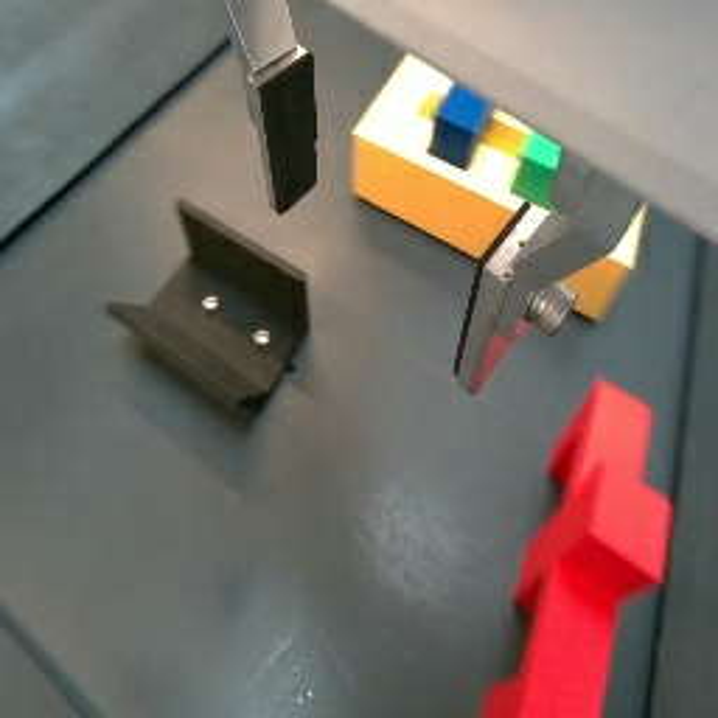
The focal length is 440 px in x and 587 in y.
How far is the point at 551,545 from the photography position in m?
0.23

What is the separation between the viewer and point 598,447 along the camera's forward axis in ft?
0.79

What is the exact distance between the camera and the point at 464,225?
37.1cm

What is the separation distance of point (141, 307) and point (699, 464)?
1.350ft

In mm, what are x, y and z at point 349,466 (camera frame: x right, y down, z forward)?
(-1, 56, 303)

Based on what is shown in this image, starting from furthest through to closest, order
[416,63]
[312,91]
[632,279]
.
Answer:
[416,63] > [632,279] > [312,91]

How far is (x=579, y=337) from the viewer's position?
0.35m

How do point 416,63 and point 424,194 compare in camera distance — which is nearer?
point 424,194

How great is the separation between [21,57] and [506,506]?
0.51 meters

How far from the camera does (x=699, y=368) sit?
12.95 inches

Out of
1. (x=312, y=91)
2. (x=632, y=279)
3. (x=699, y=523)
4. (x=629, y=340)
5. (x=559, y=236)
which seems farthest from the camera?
(x=632, y=279)

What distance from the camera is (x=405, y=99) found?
0.40m

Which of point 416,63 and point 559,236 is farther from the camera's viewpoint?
point 416,63

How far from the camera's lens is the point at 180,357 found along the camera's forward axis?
11.60 inches

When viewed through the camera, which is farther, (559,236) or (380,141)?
(380,141)

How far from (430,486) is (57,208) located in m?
0.38

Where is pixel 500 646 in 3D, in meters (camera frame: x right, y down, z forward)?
(0.089, 0.128, 0.258)

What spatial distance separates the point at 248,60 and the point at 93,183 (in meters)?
0.36

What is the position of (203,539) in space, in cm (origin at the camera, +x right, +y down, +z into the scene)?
(-9.5, 8.7, 28.0)

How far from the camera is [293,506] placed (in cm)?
29.0

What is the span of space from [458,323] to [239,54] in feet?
0.84

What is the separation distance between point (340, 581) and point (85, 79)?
43.1 centimetres

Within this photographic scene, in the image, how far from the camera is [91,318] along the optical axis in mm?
351
